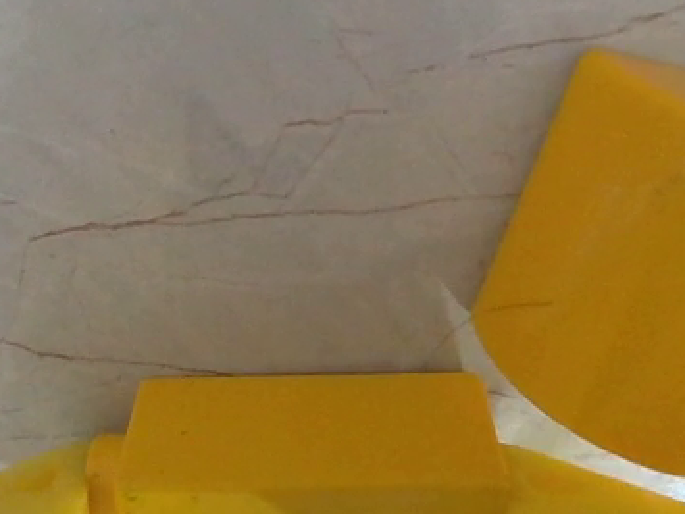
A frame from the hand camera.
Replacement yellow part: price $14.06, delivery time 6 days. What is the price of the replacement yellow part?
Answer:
The replacement yellow part costs $14.06.
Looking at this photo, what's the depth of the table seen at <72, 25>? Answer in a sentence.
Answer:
Looking through the camera, the table seen at <72, 25> is about 2.5 inches away.
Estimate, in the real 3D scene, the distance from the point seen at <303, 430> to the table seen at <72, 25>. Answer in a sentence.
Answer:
The 3D distance between the point seen at <303, 430> and the table seen at <72, 25> comes to 1.8 inches.
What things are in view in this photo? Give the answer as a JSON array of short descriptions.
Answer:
["pale surface with brown veins", "yellow piece with a curved edge on the right", "yellow blocky part at the bottom"]
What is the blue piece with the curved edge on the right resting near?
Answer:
It's yellow, not blue; near a veined surface
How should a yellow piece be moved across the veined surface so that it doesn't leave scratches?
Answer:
Lift it, don't drag it
